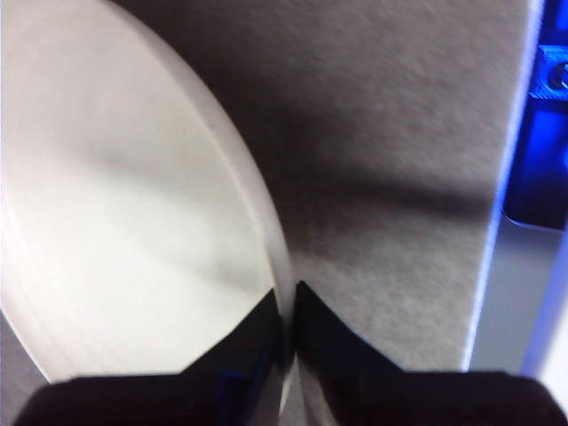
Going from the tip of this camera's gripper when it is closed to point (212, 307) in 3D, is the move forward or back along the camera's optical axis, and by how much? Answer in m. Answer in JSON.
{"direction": "forward", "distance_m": 0.042}

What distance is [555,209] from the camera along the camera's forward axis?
129 millimetres

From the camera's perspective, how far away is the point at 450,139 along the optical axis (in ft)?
0.447

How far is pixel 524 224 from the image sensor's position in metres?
0.134

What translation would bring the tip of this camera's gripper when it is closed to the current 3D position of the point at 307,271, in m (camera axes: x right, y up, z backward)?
(0.006, 0.005, -0.050)

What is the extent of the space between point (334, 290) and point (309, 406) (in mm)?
74

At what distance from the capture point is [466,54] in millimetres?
126

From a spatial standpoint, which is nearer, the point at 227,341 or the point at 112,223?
the point at 227,341

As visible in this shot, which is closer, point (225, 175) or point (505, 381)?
point (505, 381)

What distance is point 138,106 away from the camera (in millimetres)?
144

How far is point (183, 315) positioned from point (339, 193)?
8.8cm

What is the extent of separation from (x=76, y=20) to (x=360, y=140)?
0.349 ft

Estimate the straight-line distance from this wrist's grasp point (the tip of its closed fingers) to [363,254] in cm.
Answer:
5.1

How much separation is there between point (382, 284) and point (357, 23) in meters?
0.098

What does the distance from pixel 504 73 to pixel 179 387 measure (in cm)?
12.4

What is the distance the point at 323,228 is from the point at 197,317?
0.217 ft

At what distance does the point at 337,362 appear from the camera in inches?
3.20

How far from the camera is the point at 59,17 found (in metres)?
0.141

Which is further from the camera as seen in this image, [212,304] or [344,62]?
[212,304]

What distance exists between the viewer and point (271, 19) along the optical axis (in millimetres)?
141

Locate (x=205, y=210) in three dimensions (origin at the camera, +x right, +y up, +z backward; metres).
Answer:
(-0.032, 0.001, -0.150)

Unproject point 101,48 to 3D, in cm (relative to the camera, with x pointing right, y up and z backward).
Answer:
(-6.5, 5.7, -13.9)

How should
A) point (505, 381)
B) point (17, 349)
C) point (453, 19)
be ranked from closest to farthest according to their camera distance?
point (505, 381) → point (453, 19) → point (17, 349)

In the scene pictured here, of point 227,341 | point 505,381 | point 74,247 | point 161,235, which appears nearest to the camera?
point 505,381

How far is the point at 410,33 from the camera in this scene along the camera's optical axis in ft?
0.423

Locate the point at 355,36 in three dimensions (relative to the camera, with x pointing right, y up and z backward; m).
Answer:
(0.022, 0.059, -0.135)

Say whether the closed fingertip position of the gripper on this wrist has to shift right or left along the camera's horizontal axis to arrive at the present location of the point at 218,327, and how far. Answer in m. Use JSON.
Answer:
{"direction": "left", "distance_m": 0.030}
